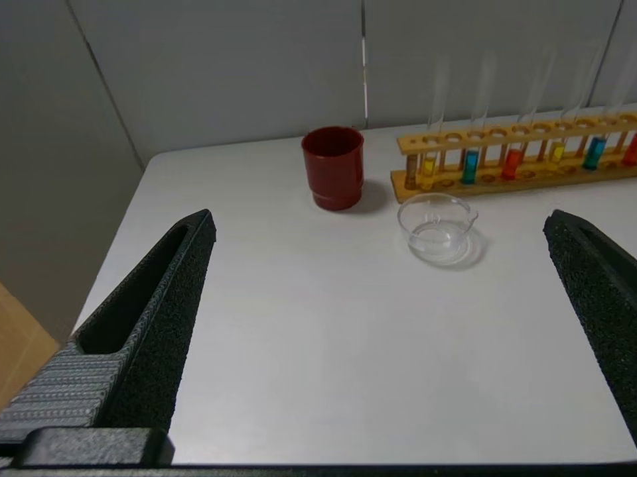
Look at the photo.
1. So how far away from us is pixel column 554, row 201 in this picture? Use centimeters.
54.1 centimeters
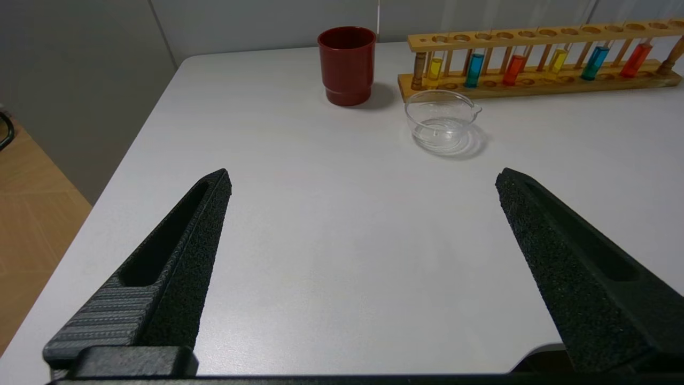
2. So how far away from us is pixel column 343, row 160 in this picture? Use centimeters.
42.7 centimeters
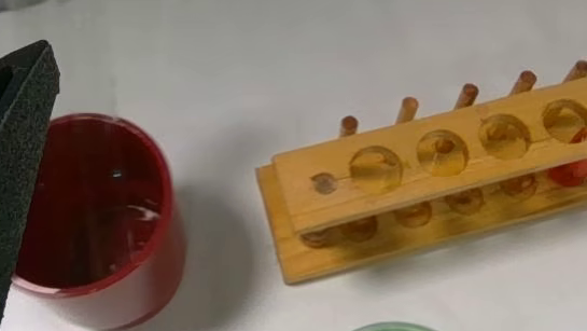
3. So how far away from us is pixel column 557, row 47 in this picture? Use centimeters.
43.2 centimeters
